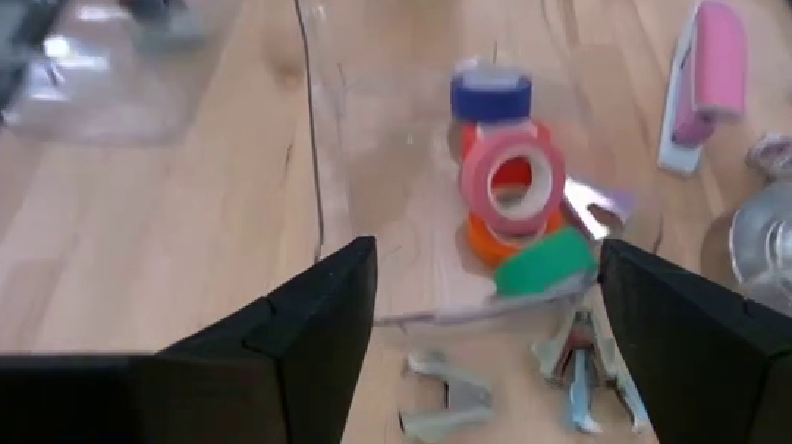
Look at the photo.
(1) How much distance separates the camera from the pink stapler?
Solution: 34.1 centimeters.
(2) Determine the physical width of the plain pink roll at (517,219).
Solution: 6.3 centimeters.
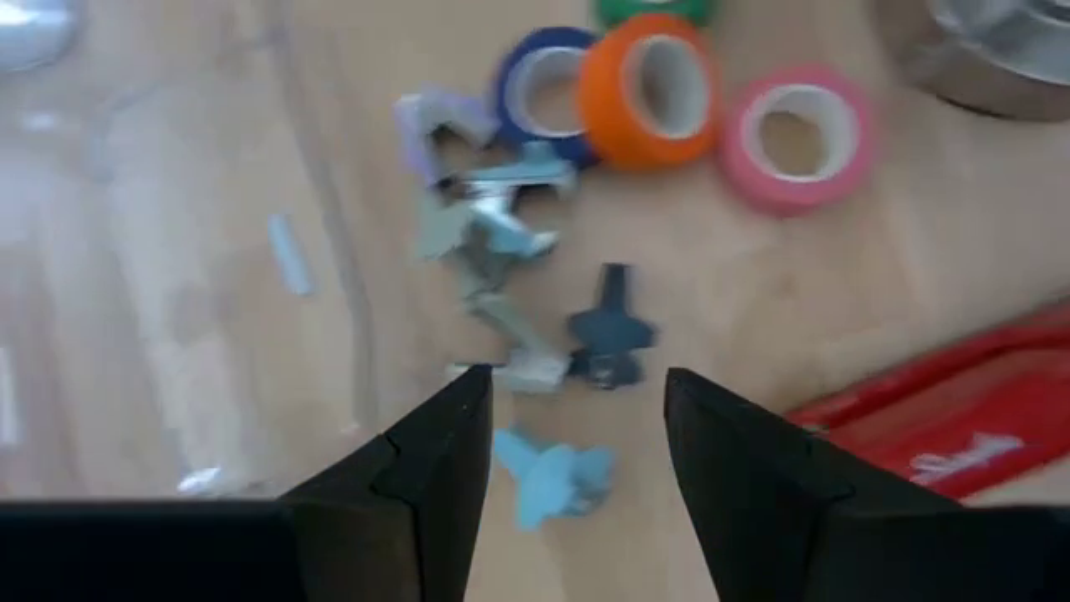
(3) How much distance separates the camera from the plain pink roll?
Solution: 22.9 centimeters.
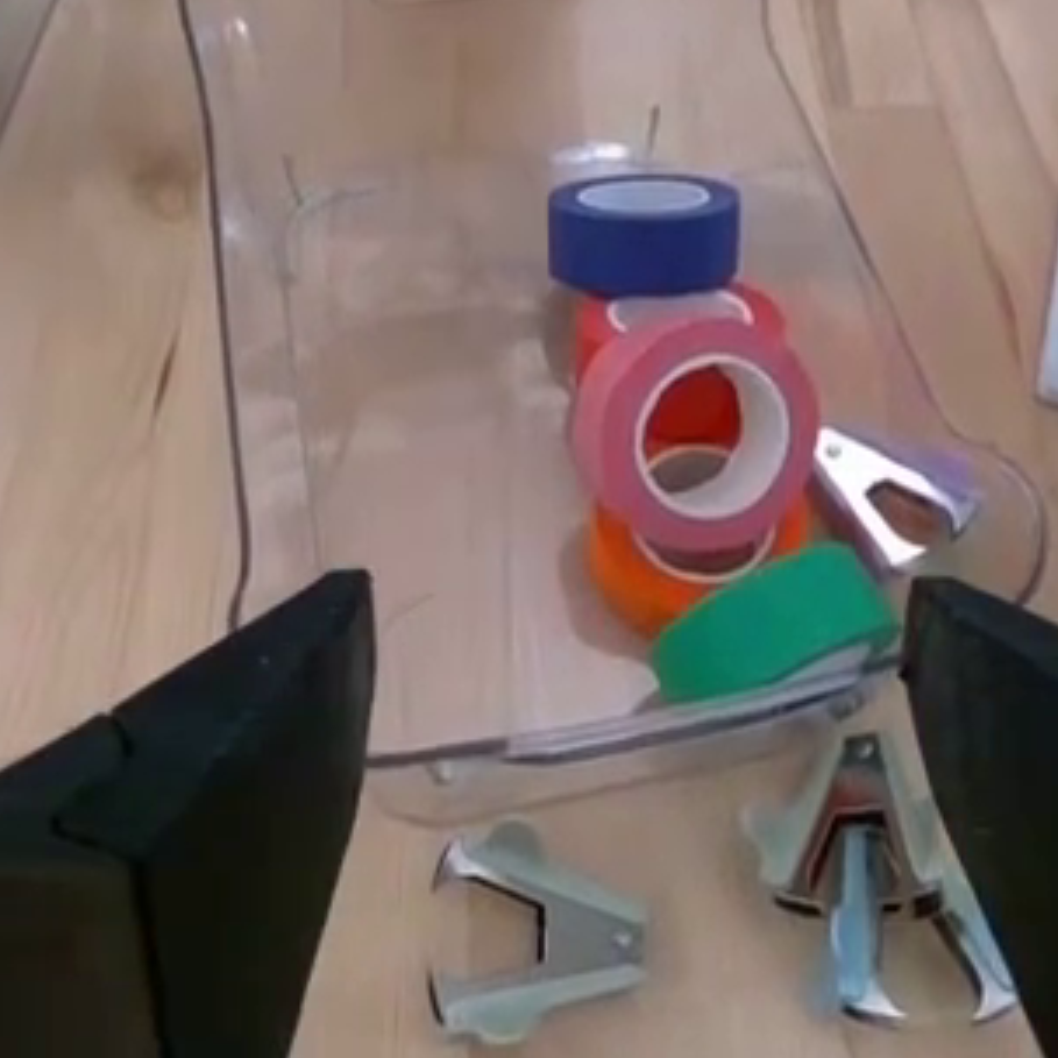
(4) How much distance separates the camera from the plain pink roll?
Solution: 29.4 centimeters.
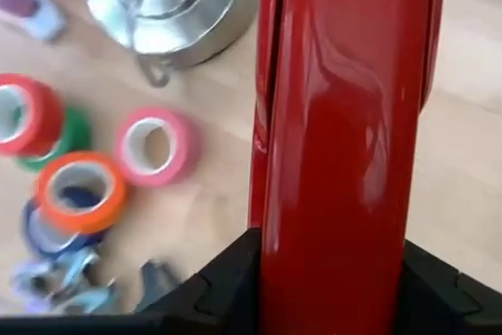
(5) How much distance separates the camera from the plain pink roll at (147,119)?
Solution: 27.9 centimeters.
